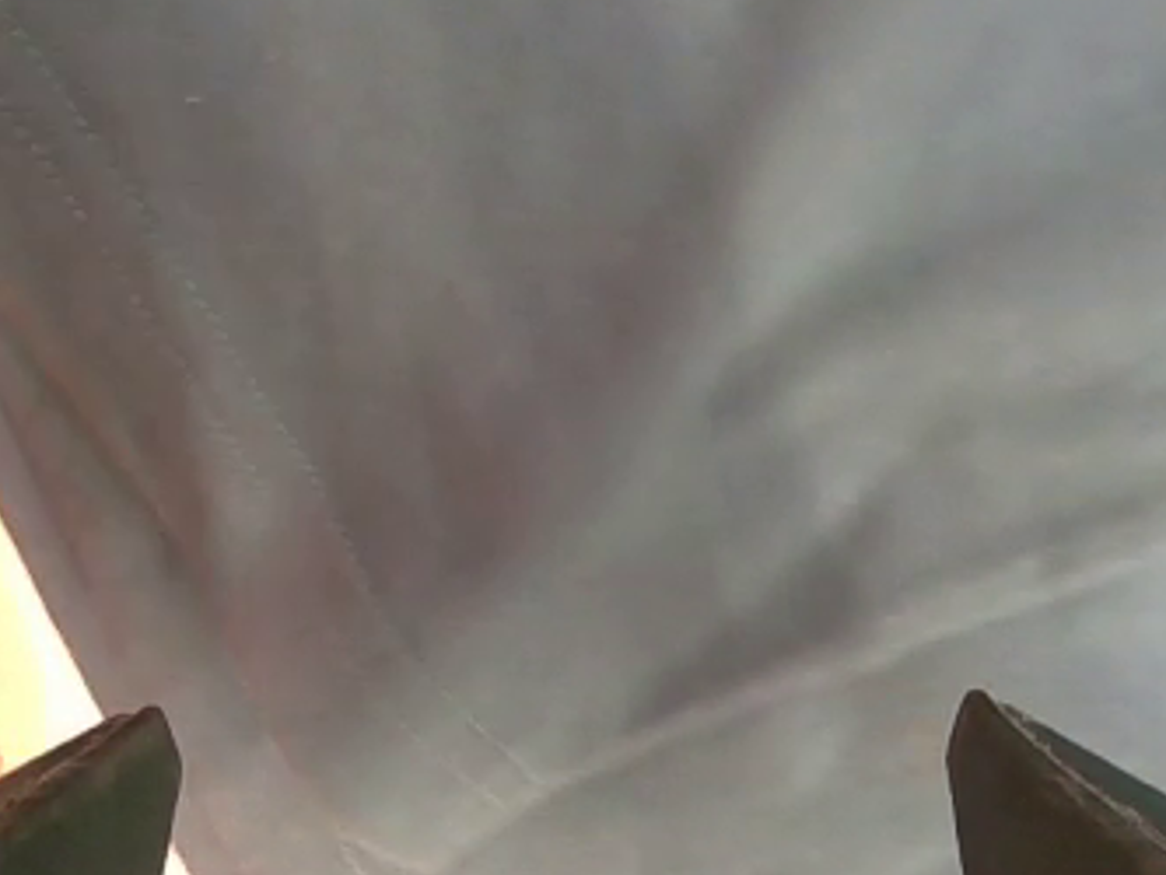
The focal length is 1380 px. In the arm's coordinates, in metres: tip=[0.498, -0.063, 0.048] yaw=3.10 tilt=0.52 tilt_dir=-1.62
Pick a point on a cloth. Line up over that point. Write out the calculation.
Cloth: at (607, 260)
Going straight down, the gripper lands at: (554, 608)
Offset right in the image ~ 0.006 m
Offset up in the image ~ 0.046 m
Image right, in the arm's axes = (cos(yaw), sin(yaw)) = (cos(3.10), sin(3.10)) = (-0.999, 0.042)
Image up, in the arm's axes = (-sin(yaw), cos(yaw)) = (-0.042, -0.999)
Move = offset right * image right + offset up * image up = 0.006 * (-0.999, 0.042) + 0.046 * (-0.042, -0.999) = (-0.008, -0.046) m
Target = tip + move = (0.498, -0.063) + (-0.008, -0.046) = (0.490, -0.109) m
Distance to move = sqrt((-0.008)**2 + (-0.046)**2) = 0.047 m
Lined up before moving (within 0.02 m)? 0.047 >= 0.02, so no
